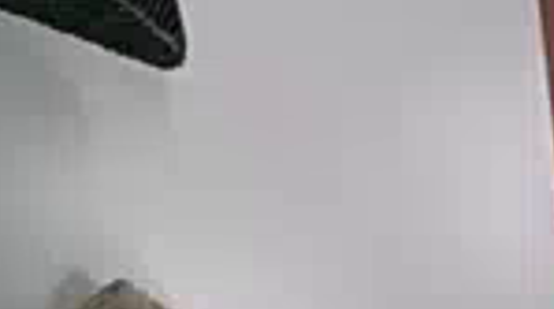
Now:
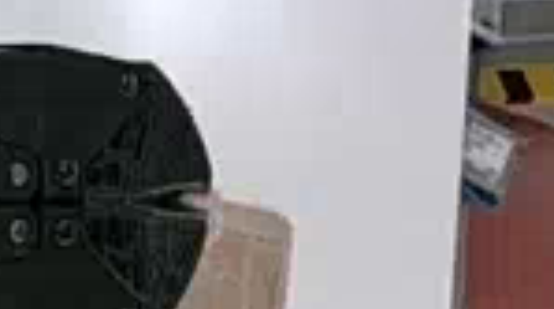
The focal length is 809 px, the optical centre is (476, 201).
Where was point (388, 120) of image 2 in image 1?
out of view
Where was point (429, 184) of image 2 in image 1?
out of view
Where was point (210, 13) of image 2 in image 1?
out of view
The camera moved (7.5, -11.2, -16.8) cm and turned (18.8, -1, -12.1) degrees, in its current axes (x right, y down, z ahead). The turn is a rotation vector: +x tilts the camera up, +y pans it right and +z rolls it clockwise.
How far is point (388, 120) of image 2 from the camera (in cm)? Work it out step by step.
Same point in image 1: out of view, so can't triangulate
Depth ≈ 54.2 cm
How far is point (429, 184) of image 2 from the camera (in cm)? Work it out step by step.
Same point in image 1: out of view, so can't triangulate
Depth ≈ 58.7 cm
